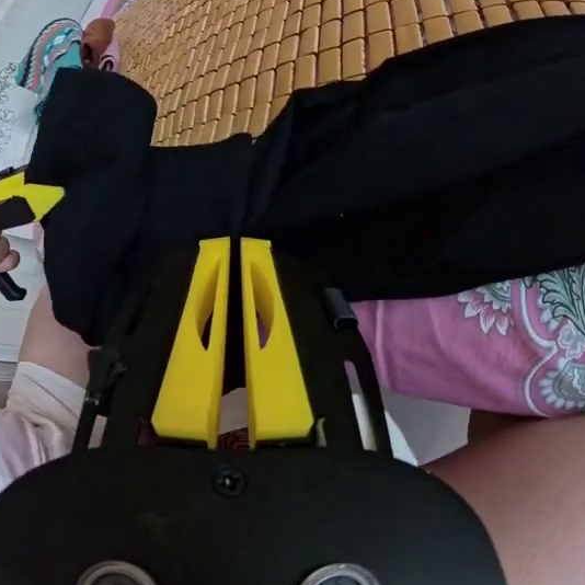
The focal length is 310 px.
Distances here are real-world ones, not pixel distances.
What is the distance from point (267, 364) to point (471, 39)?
0.225 meters

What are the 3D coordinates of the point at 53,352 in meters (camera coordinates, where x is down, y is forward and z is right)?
(0.107, 0.373, -0.356)

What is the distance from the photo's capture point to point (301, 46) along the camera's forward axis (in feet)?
0.761

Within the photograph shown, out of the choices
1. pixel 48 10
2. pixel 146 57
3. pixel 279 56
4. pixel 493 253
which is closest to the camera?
pixel 493 253

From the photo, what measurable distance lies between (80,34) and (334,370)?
36.60 inches

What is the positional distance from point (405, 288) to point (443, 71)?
0.140 meters

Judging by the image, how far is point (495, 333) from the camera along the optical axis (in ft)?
0.503

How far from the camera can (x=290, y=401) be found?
2.71 inches

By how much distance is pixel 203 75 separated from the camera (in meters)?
0.314

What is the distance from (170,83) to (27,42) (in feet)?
3.671

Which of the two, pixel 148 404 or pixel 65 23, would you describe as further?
pixel 65 23

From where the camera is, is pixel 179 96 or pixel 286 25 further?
pixel 179 96

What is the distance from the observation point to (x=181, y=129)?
32.3 centimetres

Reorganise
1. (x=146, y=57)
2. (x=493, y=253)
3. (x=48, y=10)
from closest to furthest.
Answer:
(x=493, y=253)
(x=146, y=57)
(x=48, y=10)

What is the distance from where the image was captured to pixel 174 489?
46mm

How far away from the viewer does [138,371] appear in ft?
0.219

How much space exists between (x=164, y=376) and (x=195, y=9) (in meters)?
0.598

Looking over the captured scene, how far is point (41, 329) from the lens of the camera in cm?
39.4

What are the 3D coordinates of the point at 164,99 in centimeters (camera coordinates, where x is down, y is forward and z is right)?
(-28.0, 35.9, -17.9)

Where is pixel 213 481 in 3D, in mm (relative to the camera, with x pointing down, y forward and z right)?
(34, 48, -12)

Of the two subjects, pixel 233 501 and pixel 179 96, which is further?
pixel 179 96

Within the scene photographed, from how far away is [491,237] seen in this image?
0.142 m
